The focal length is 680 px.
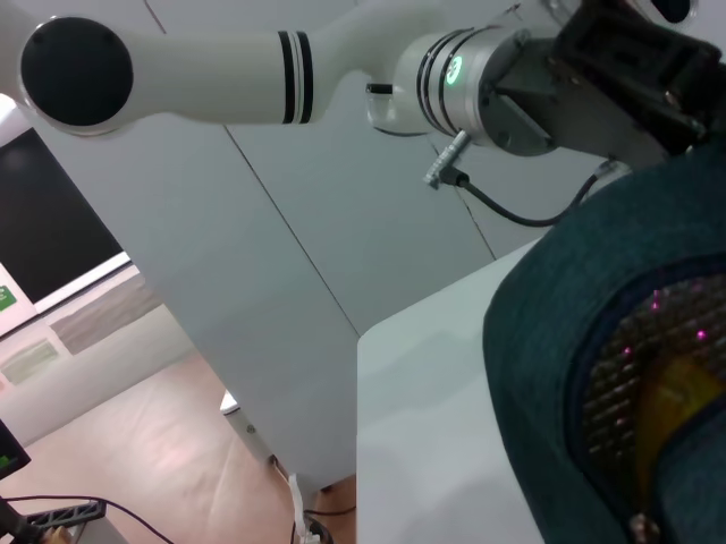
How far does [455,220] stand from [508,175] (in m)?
0.149

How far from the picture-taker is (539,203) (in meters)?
1.479

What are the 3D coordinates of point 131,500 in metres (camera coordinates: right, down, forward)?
(-0.804, 0.759, 2.325)

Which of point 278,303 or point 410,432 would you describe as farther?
point 278,303

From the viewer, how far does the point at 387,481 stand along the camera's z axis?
488 mm

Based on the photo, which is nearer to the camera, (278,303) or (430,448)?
(430,448)

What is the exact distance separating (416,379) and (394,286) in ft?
3.238

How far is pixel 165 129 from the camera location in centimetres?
147.3

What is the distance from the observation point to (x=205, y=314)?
5.359ft

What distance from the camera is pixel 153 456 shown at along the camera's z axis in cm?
253.8

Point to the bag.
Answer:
(613,294)

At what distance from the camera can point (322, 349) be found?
1.657 m

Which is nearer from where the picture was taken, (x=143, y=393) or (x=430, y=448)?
(x=430, y=448)

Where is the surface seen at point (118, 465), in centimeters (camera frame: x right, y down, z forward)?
(-96.2, 72.9, 264.3)

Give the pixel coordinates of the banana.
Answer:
(675, 398)

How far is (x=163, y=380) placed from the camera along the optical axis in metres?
3.272

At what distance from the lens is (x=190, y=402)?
2.852 meters

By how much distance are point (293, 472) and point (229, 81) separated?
1506 millimetres

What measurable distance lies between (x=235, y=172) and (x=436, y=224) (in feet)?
1.489
